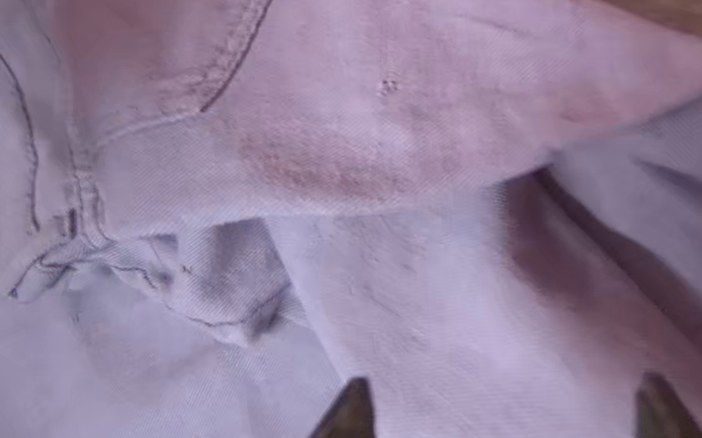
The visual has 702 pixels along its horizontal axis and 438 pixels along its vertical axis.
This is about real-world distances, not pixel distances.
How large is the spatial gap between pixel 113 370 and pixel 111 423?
2.0 cm

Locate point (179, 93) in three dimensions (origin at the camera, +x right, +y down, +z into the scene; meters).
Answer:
(-0.061, -0.046, 0.226)

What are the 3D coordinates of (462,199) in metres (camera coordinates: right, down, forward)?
(0.039, -0.006, 0.196)

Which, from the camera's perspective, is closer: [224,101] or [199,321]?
[224,101]

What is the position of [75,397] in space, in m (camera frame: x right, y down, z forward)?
(-0.117, 0.070, 0.317)

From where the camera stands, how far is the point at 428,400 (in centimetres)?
19.8

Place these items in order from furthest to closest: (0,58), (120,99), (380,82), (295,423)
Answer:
(0,58)
(295,423)
(120,99)
(380,82)

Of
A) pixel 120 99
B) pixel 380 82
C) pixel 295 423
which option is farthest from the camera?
pixel 295 423

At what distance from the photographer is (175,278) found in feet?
0.884

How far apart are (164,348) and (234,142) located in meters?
0.122

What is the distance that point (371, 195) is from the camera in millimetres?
186

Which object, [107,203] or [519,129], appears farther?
[107,203]

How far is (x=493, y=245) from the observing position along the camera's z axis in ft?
0.620

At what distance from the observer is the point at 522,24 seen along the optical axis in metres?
0.184

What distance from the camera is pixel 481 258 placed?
19.1 centimetres

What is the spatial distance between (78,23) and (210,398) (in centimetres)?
15.8

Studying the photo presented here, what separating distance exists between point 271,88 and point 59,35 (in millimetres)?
112

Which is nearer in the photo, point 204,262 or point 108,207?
point 108,207

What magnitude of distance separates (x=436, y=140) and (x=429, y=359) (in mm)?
68

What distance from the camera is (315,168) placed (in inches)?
7.70

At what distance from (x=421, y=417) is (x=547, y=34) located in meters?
0.126

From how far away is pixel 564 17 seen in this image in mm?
178

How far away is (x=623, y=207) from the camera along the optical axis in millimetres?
198
